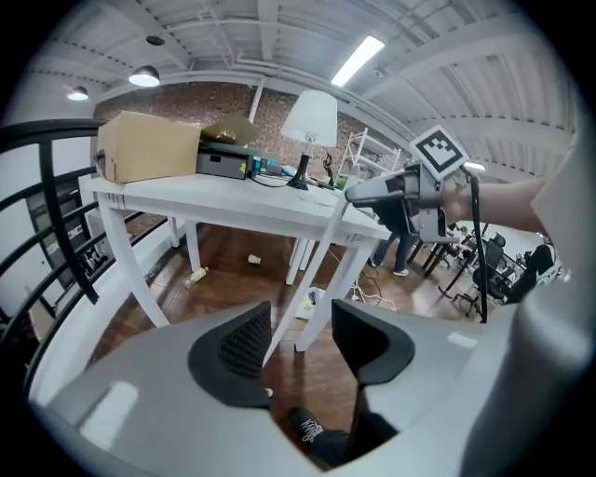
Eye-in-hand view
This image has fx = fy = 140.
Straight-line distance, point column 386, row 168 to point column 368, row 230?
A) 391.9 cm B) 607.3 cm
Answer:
A
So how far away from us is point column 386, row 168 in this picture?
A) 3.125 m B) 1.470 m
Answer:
A
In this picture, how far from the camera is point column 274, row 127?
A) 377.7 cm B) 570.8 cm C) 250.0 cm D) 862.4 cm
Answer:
C
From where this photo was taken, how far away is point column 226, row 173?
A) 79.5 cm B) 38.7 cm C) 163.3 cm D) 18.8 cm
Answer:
B
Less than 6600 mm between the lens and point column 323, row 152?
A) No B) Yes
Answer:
B
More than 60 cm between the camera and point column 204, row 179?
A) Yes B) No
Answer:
B
